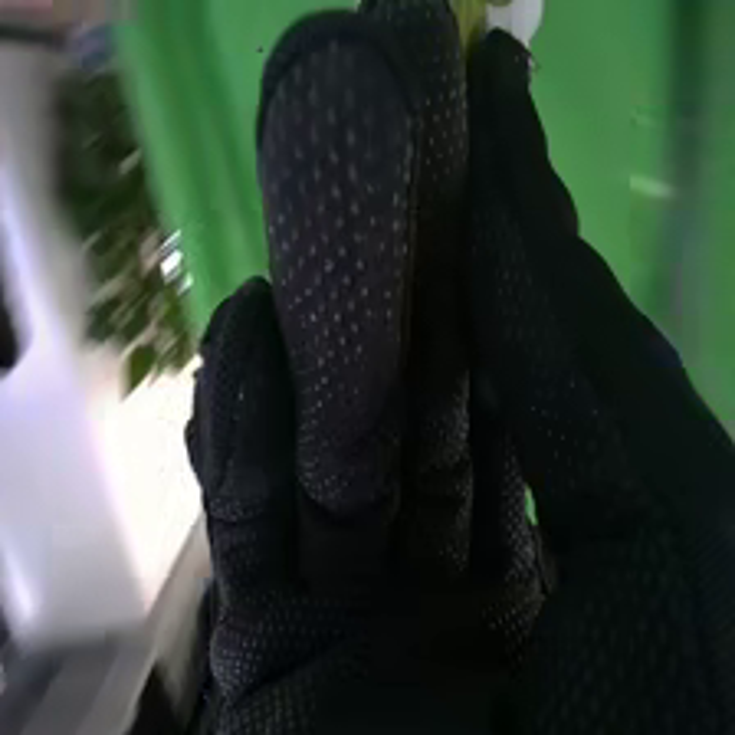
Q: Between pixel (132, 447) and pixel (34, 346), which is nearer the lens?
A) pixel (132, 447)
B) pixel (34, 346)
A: B)
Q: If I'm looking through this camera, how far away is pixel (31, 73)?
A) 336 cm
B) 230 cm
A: B)
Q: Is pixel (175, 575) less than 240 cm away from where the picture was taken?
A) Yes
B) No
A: B)
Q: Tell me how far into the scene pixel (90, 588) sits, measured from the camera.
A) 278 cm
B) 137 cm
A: A)
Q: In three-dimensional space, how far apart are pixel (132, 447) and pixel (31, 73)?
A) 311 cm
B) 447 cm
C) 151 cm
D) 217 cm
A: C)
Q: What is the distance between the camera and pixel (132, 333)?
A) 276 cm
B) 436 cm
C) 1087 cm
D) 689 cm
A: A)
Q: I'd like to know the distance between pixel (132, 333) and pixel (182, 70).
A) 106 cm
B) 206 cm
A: B)
